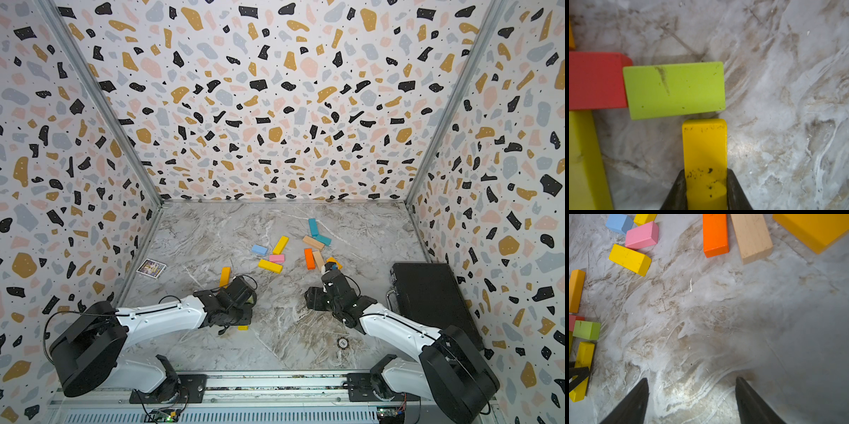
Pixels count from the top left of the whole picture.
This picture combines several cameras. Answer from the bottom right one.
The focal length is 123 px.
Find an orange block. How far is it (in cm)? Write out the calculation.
Pixel: (574, 290)
Endpoints: (570, 312), (579, 270)
Apparent size = √((579 − 570)² + (312 − 270)²) = 43 px
Real size ≈ 8.9 cm
Distance = focal length × real size / apparent size = 123 × 8.9 / 43 = 25.5 cm
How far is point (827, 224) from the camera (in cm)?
10.3
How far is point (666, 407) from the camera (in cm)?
15.5
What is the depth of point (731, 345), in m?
0.135
